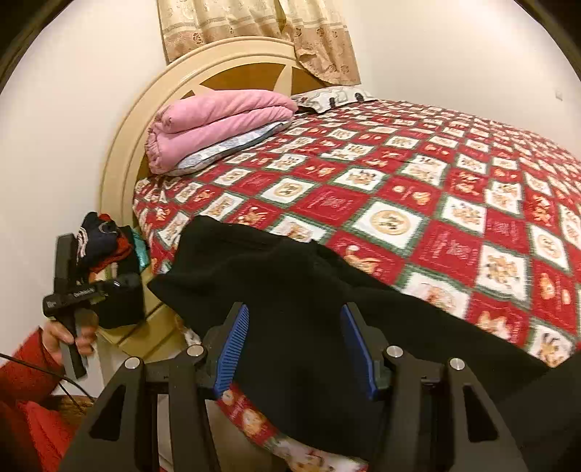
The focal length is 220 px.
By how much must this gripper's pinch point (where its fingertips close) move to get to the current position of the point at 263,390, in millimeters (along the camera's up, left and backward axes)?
(-73, 24, -20)

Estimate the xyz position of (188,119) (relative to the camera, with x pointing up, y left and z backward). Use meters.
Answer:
(0.398, 0.318, -0.541)

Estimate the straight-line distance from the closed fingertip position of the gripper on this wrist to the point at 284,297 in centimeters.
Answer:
7.0

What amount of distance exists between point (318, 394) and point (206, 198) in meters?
0.446

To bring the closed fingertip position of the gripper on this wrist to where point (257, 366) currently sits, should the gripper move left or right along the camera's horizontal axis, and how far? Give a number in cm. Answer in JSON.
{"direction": "left", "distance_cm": 2.9}

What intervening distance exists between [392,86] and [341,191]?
2.088 metres

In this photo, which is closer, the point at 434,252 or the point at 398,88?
the point at 434,252

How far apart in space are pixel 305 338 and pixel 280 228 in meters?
0.180

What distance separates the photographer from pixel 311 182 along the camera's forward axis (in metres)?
0.397

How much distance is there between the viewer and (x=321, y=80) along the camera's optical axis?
1.228m

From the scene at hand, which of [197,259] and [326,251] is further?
[197,259]

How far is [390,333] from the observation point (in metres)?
0.155

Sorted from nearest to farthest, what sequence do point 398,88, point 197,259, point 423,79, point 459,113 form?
1. point 197,259
2. point 459,113
3. point 423,79
4. point 398,88

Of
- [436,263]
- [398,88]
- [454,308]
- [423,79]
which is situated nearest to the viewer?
[454,308]

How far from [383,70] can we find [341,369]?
2390 millimetres

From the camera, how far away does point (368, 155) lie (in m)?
0.462

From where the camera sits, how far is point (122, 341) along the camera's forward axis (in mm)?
629

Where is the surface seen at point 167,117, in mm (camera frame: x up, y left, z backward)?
(403, 382, -511)

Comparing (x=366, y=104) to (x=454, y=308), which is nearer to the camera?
(x=454, y=308)

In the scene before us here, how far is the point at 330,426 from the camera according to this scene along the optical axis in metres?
0.125

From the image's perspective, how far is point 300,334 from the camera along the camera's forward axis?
0.172 m

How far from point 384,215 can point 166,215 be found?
19.33 inches

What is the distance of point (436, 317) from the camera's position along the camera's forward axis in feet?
0.499

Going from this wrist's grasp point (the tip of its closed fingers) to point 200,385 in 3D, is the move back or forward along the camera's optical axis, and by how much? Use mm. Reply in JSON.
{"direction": "back", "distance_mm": 71}

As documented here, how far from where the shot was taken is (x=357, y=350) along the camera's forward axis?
81 millimetres

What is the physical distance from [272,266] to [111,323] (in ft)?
2.395

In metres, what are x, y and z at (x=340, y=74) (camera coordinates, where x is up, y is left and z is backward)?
(1.323, -0.356, -1.272)
